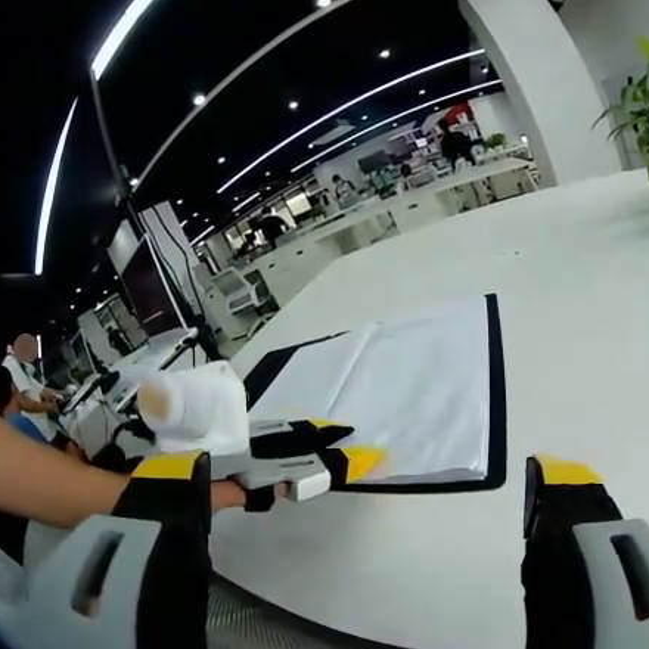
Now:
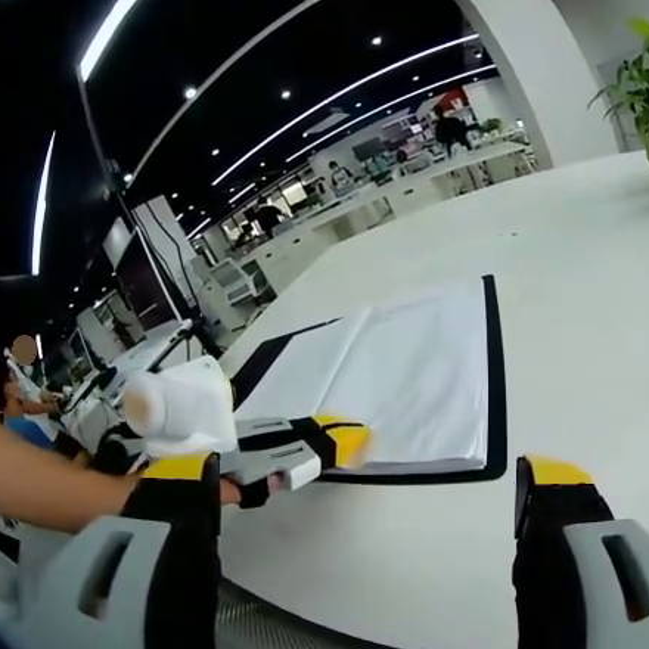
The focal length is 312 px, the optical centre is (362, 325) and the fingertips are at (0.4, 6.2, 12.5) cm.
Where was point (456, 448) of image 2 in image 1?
[460, 459]
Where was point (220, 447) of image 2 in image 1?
[230, 448]
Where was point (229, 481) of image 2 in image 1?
[235, 484]
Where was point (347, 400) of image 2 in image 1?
[353, 413]
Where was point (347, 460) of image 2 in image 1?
[358, 475]
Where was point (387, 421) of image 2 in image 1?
[393, 434]
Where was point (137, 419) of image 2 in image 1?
[154, 413]
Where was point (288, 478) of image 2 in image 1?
[295, 488]
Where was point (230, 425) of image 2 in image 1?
[244, 426]
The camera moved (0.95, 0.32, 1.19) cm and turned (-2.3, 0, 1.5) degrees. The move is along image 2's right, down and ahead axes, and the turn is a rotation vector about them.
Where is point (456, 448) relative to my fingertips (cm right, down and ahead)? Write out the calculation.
Match in image 1: (460, 459)
Lens distortion: too large to triangulate
Estimated depth: about 20.9 cm
Right of the camera: about 6.9 cm
Down from the camera: about 9.0 cm
Offset = (right, down, depth) - fingertips = (6.9, 9.0, 20.9) - (0.4, 6.2, 12.5) = (6.5, 2.8, 8.4) cm
Between the fingers? no
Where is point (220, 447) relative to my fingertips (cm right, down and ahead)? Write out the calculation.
Match in image 1: (230, 448)
Lens distortion: too large to triangulate
Estimated depth: about 16.7 cm
Right of the camera: about -8.7 cm
Down from the camera: about 7.5 cm
Offset = (right, down, depth) - fingertips = (-8.7, 7.5, 16.7) - (0.4, 6.2, 12.5) = (-9.1, 1.3, 4.2) cm
Between the fingers? no
